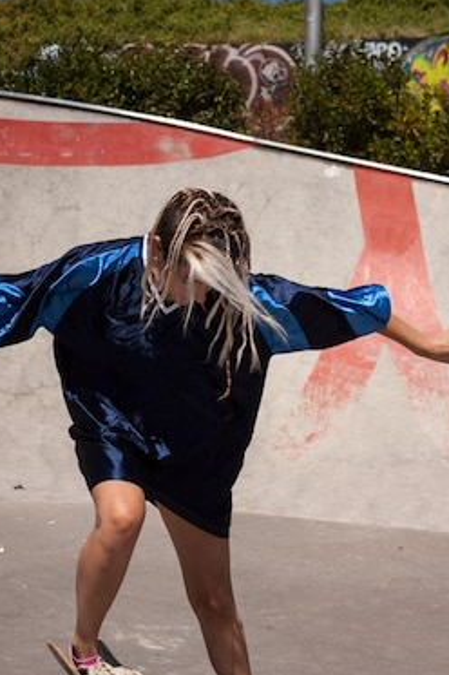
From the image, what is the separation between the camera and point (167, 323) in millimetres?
3026

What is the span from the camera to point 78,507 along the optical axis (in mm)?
6451

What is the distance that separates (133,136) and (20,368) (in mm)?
1651

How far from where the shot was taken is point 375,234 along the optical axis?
7.10 meters

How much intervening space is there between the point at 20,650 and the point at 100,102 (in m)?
9.37

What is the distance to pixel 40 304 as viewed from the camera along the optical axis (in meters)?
3.16

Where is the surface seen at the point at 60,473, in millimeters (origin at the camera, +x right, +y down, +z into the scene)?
(-961, 796, 6753)

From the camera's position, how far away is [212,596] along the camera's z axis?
3.08 m

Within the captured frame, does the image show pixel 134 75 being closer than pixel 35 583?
No

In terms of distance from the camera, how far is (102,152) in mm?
7463

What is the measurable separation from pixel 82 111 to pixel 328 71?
4.33 m

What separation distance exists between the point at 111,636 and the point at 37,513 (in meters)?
1.84

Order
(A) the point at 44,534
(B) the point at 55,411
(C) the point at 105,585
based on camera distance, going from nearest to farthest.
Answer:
(C) the point at 105,585 → (A) the point at 44,534 → (B) the point at 55,411

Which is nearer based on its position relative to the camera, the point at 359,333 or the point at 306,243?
the point at 359,333

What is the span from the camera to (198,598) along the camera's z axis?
3097mm

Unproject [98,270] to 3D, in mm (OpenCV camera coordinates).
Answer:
(-339, -180, 3130)

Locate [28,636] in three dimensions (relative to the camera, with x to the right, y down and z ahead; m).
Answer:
(-0.76, 1.16, 4.43)

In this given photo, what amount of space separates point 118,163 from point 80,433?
14.8 feet

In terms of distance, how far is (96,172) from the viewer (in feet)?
24.4

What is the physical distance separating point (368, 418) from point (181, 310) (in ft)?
13.0

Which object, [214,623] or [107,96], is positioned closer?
[214,623]

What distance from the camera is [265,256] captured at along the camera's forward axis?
7266mm

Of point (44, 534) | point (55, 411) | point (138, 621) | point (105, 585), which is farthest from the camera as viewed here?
point (55, 411)
